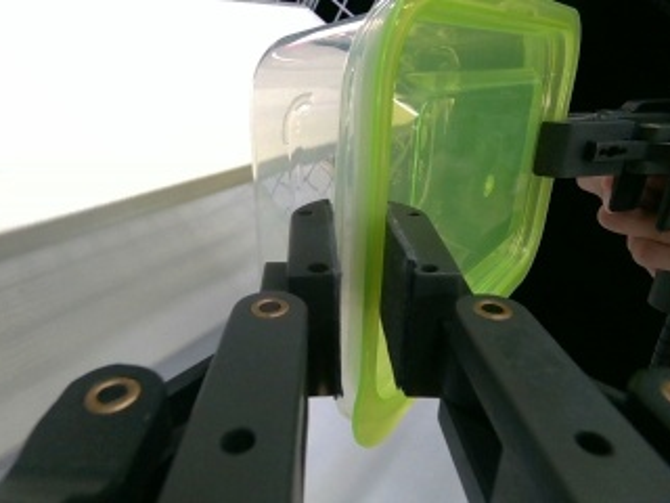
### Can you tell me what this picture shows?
Black gripper jaws are closed around the edge of a clear plastic container with a translucent lime-green lid.

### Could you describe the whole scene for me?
A see-through plastic container with a lime-green lid is tipped on its side, with its rim between the black jaws of a gripper. A second black gripping tool touches the lid from the right, with part of a person's hand visible beside it. The left side is bright white, while the area behind the lid on the right is very dark.

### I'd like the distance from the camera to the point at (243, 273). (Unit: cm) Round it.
around 42 cm

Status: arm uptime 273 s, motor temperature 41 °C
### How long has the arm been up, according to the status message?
The arm has been up for 273 s.

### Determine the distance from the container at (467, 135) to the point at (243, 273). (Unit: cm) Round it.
around 28 cm

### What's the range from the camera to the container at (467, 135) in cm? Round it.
around 19 cm

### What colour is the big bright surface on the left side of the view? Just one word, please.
White

